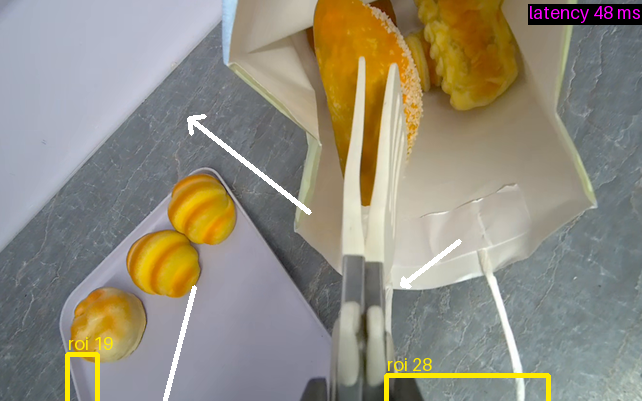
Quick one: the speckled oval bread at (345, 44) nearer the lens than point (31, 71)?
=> Yes
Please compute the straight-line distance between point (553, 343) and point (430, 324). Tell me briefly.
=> It's about 9.8 centimetres.
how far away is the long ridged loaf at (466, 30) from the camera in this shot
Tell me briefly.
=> I'd say 26.1 centimetres.
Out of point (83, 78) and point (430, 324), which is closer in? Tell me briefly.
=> Point (430, 324) is in front.
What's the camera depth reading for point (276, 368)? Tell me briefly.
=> Looks like 32.0 centimetres.
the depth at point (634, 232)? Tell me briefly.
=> 24.2 centimetres from the camera.
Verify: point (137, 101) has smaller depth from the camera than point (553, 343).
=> No
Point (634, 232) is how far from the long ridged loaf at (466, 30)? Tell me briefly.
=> Roughly 21.0 centimetres in a straight line.
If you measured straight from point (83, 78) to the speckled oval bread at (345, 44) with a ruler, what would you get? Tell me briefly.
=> Best guess: 51.9 centimetres.
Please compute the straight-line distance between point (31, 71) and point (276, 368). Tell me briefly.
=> Straight line: 50.0 centimetres.
